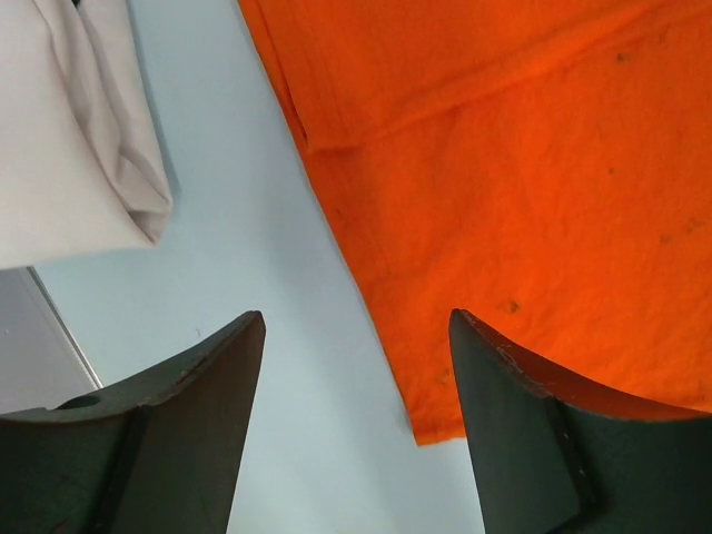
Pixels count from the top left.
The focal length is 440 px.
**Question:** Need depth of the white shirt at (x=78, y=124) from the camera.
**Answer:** 8.0 inches

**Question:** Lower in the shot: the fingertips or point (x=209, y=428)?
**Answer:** point (x=209, y=428)

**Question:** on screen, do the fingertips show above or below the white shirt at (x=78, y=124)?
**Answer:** below

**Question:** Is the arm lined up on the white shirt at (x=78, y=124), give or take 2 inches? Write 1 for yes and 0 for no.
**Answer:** 0

